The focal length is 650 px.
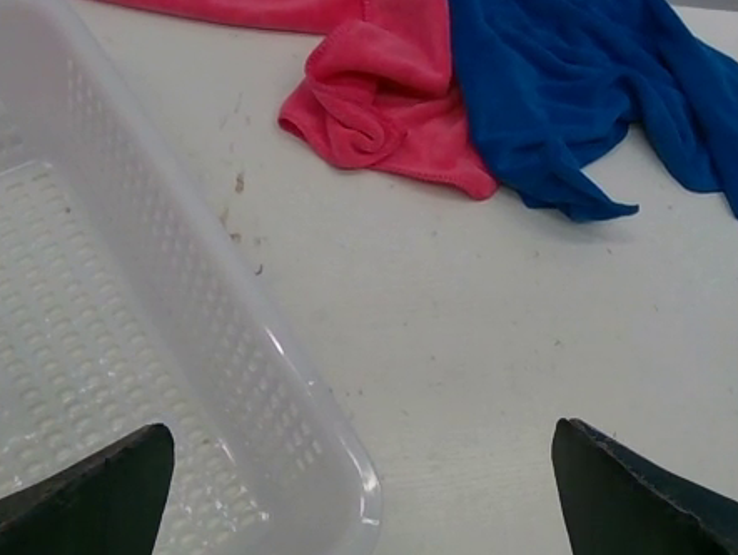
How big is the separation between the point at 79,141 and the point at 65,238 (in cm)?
5.9

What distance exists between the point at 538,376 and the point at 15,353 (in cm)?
31.4

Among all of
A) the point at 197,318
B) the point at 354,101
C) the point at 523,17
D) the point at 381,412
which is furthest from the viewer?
the point at 523,17

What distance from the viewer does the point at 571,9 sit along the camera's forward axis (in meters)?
0.541

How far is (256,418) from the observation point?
334mm

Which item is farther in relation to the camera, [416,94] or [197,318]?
[416,94]

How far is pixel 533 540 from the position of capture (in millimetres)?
375

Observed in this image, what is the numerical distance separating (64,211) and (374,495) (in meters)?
0.269

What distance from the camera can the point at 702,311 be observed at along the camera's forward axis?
0.465 metres

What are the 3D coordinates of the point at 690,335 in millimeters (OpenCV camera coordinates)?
(231, 41, 454)

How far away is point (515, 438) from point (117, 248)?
270 mm

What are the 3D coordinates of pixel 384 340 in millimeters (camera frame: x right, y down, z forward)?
(10, 40, 414)

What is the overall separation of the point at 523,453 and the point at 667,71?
0.348 m

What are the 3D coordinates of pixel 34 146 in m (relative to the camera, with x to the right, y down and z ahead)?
(-0.205, -0.080, 0.413)

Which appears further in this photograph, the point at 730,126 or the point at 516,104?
the point at 730,126

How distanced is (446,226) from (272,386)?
0.202 m

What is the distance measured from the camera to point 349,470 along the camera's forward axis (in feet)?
0.898

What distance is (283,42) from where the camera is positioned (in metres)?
0.500

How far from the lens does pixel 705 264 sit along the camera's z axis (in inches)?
19.02

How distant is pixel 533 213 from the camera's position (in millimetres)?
474

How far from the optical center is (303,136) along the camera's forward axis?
462mm

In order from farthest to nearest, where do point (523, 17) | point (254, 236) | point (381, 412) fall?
point (523, 17), point (254, 236), point (381, 412)

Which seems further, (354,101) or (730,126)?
(730,126)
